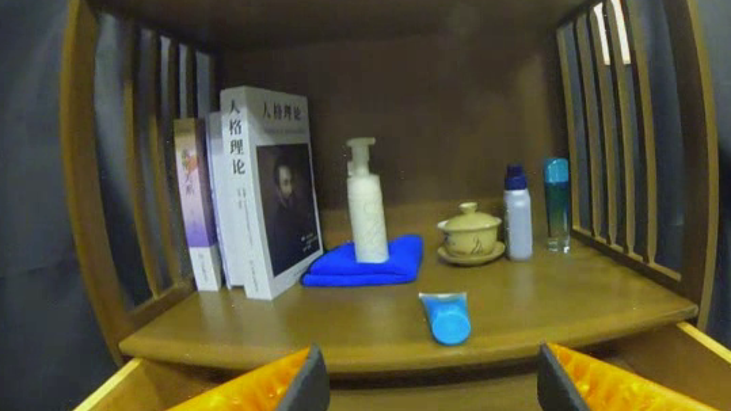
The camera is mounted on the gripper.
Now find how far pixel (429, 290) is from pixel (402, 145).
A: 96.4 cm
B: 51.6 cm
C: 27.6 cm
C
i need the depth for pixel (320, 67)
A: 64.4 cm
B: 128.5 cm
A
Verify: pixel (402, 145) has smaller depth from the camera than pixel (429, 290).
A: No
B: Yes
A
